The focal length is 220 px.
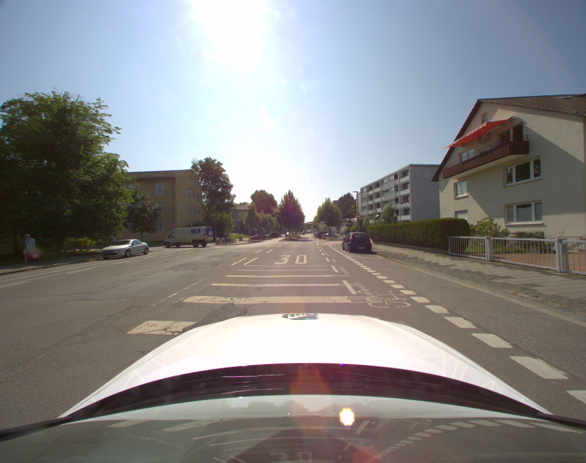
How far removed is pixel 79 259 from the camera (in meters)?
15.8

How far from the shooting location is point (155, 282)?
280 inches

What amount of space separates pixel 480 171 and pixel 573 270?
15.5 meters

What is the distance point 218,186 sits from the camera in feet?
180

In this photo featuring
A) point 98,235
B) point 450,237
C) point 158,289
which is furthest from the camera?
point 98,235

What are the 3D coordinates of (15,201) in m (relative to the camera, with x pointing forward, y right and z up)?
(15.64, -20.09, 2.01)

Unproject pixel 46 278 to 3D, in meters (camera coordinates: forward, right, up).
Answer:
(8.64, -9.87, -1.88)

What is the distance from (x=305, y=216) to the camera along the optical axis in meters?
45.1

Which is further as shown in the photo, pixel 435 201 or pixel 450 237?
pixel 435 201

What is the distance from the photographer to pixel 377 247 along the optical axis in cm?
1878

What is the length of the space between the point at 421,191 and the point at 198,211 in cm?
4927

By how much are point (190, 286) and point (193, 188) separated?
49.1 metres

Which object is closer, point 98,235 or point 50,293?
point 50,293

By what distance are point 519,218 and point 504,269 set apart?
11.8 meters

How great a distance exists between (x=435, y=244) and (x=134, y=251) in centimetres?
2146

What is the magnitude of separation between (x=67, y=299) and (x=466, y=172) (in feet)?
83.7

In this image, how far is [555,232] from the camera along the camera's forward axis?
13060 mm

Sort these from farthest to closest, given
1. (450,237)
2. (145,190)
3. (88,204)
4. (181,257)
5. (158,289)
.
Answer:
(145,190) > (88,204) > (181,257) > (450,237) > (158,289)

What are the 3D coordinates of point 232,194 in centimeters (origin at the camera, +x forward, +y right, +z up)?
(5735, -1680, 918)

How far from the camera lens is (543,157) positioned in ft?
44.6

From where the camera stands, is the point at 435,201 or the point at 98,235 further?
the point at 435,201

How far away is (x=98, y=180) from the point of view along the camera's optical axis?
63.9 ft

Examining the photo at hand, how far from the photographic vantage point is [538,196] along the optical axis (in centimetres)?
1402
